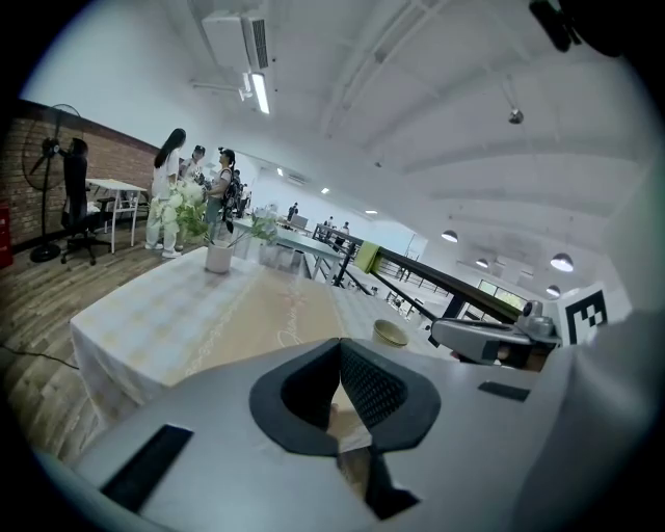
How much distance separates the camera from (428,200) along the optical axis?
4345mm

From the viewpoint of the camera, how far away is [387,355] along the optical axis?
8.0 centimetres

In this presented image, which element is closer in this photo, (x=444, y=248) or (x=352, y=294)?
(x=352, y=294)

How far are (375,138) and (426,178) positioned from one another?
1.733 meters

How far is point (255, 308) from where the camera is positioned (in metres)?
0.377

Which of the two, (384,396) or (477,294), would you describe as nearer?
(384,396)

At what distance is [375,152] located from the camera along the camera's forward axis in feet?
11.191

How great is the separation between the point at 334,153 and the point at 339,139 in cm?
38.6

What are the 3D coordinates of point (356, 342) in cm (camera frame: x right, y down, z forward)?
(1.4, 5.2, 9.8)

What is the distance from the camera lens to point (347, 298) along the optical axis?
691mm

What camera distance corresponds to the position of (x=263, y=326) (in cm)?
32.7

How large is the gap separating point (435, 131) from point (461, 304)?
3325 mm

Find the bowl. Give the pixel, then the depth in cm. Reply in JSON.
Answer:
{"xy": [391, 334], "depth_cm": 45.4}

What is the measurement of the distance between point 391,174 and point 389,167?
7.18 inches

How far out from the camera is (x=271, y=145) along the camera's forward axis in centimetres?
312.1

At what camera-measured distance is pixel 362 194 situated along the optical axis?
13.404ft

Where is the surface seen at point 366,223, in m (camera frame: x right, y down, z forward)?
(1.087, -1.442, 5.490)

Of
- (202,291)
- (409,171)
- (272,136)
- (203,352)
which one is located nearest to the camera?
(203,352)
